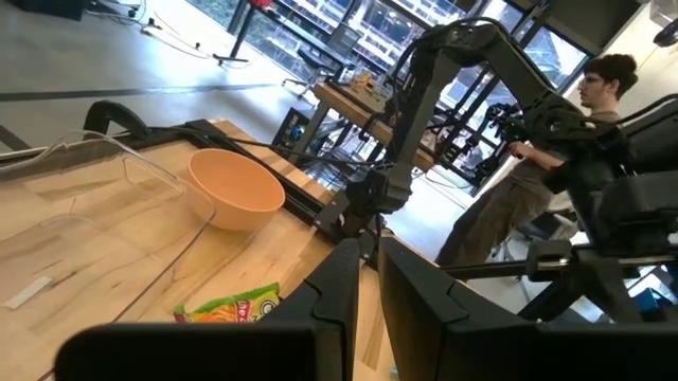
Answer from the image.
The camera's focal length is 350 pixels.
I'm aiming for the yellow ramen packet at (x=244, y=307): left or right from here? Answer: left
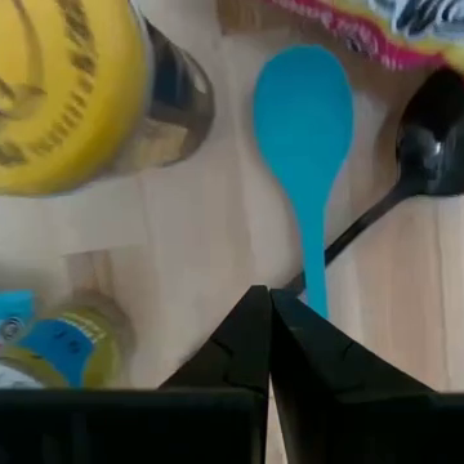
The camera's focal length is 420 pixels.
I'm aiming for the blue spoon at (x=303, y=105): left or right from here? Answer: right
